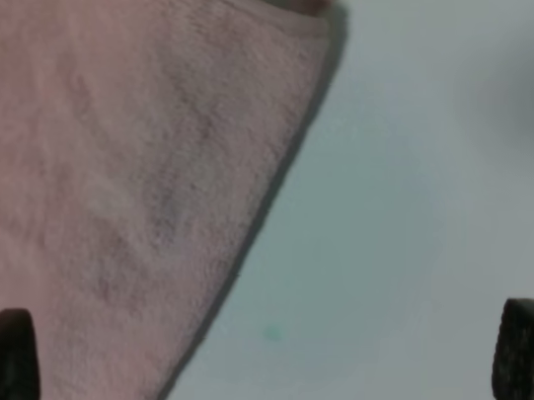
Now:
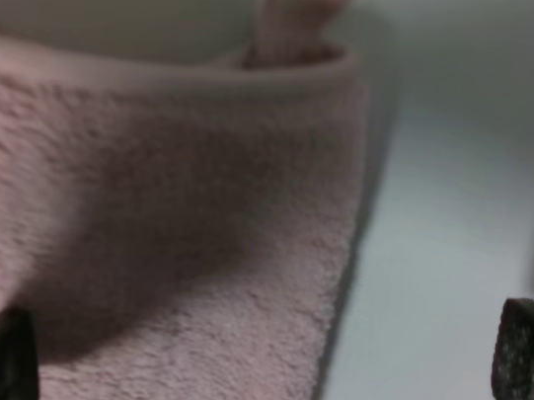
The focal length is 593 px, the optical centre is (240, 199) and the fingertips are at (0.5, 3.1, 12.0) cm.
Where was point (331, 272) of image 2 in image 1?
[288, 126]
